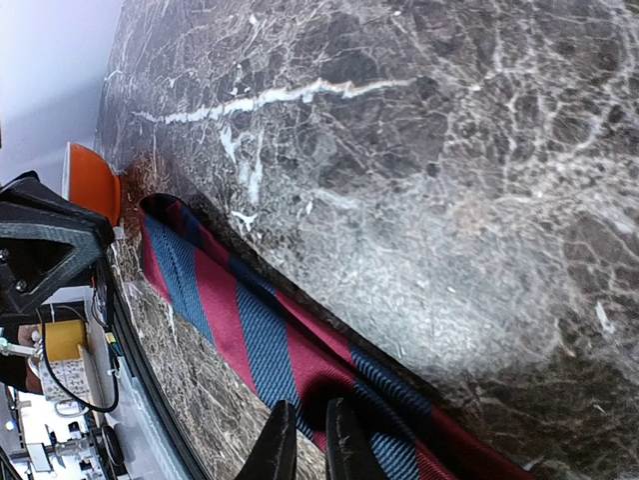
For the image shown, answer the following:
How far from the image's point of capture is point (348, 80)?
0.300 ft

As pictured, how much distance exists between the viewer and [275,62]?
0.379 feet

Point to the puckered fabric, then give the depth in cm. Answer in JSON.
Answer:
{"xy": [261, 339], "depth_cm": 10.9}

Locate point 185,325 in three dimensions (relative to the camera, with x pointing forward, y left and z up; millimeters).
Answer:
(186, 73, -49)

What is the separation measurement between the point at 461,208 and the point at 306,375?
64 millimetres

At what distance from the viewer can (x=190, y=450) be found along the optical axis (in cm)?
21.1

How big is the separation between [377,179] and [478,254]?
33mm

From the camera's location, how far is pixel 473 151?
67 millimetres

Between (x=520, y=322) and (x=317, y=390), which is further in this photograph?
(x=317, y=390)

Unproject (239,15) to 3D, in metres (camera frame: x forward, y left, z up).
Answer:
(0.135, 0.033, 0.106)

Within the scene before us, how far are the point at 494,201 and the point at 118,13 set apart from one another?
23.34 inches

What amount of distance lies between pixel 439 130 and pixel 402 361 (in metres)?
0.058

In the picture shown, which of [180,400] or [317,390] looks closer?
[317,390]

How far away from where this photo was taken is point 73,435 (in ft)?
7.038

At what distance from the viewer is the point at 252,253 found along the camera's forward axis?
13.0 centimetres

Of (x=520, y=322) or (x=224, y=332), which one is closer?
(x=520, y=322)

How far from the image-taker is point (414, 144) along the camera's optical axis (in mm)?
78

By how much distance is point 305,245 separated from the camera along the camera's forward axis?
108 mm
